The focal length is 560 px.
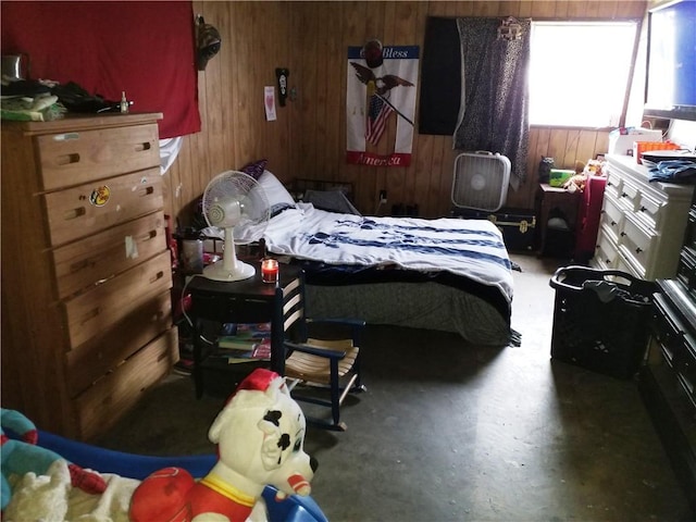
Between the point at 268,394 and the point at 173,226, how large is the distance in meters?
2.37

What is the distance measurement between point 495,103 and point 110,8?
338cm

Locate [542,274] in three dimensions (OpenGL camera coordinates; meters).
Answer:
(1.52, -0.11, -4.41)

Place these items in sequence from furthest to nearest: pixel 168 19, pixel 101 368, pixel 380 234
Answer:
pixel 380 234 > pixel 168 19 > pixel 101 368

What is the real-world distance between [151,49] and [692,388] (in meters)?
2.97

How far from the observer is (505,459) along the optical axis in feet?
7.26

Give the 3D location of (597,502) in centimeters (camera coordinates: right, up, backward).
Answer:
(88, -85, -198)

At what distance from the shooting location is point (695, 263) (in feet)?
7.61

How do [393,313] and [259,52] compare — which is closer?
[393,313]

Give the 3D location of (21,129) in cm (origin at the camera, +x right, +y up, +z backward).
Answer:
(-101, 40, -173)

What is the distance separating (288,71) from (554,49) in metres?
2.36

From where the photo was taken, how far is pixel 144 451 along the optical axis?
86.7 inches

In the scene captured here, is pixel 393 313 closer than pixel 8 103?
No

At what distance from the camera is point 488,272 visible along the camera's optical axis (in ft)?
10.5

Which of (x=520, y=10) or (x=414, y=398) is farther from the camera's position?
(x=520, y=10)

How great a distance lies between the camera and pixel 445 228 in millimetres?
4078

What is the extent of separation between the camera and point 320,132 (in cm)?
552

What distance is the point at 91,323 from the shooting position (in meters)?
2.12

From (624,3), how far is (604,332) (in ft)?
10.9

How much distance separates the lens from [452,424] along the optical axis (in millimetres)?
2428

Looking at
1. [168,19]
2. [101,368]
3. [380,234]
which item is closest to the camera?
[101,368]

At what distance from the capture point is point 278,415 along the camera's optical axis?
1.20 metres

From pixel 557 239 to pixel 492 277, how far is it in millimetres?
1913
